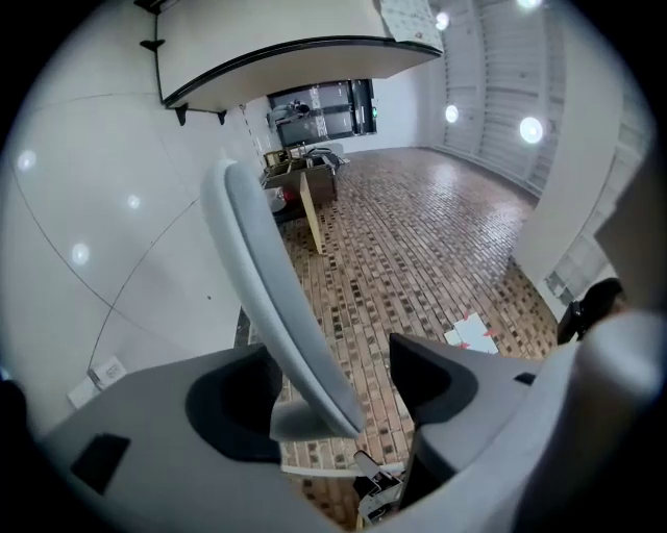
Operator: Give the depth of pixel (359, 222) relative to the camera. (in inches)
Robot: 67.3 in
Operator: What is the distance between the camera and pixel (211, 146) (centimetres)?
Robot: 96.7 cm
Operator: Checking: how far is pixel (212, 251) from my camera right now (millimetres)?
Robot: 940 mm
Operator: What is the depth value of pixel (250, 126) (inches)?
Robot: 74.9 in
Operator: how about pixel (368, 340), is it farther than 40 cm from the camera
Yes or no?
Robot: yes
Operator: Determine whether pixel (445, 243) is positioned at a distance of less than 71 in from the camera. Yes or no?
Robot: yes
